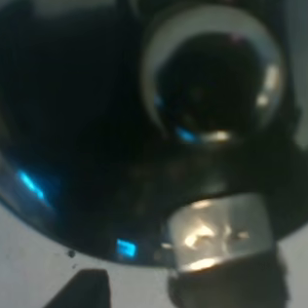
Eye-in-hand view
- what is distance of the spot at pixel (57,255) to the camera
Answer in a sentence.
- The estimated depth of the spot at pixel (57,255) from the camera is 21.6 cm.
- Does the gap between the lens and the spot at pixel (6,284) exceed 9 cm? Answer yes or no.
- Yes
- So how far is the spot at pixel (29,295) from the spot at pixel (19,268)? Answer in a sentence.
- The Euclidean distance from the spot at pixel (29,295) to the spot at pixel (19,268) measures 1.1 cm.
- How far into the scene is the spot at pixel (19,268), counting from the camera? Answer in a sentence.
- The spot at pixel (19,268) lies at roughly 21.7 cm from the camera.
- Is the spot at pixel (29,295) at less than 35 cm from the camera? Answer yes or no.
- Yes
